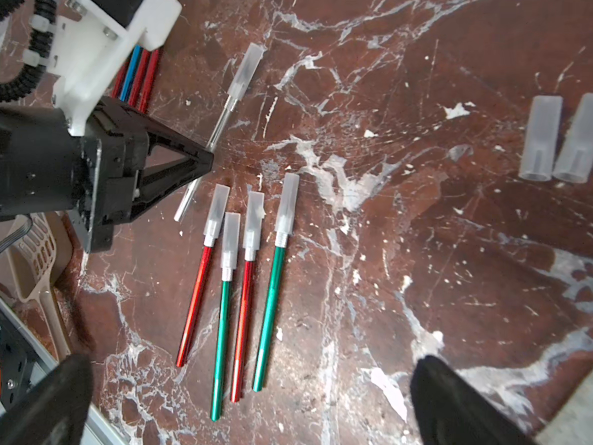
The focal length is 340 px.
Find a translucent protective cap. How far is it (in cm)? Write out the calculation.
Position in the image: (221, 191)
Opposite edges: (208, 245), (223, 185)
Apparent size = √((223 − 208)² + (245 − 185)²) = 62 px
True size ≈ 4.7 cm
Depth = focal length × true size ÷ apparent size = 340 × 4.7 ÷ 62 = 25.8 cm
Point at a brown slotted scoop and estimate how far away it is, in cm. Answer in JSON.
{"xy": [41, 254], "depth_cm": 41.4}
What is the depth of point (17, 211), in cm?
17.8
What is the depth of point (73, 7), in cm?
17.4
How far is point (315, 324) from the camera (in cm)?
22.5
